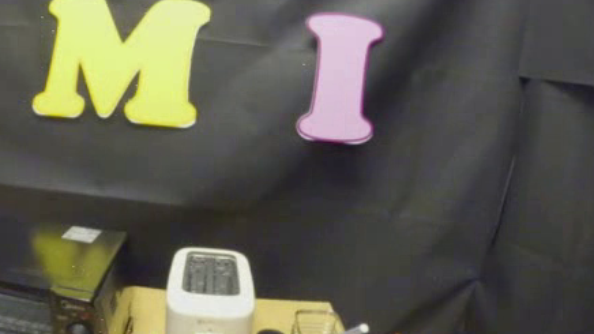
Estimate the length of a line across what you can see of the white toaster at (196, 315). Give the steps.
Real size ≈ 11.6 cm
Edges: (166, 314), (252, 318)
Apparent size = √((252 - 166)² + (318 - 314)²) = 86 px
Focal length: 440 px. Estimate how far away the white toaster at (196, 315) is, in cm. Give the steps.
Distance from the camera = focal length · real size / apparent size = 440 · 11.6 / 86 = 59.3 cm
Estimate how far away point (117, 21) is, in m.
0.816
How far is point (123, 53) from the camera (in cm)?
83.1
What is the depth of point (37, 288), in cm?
45.7
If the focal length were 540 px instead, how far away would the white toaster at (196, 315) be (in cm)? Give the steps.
Distance from the camera = focal length · real size / apparent size = 540 · 11.6 / 86 = 72.8 cm
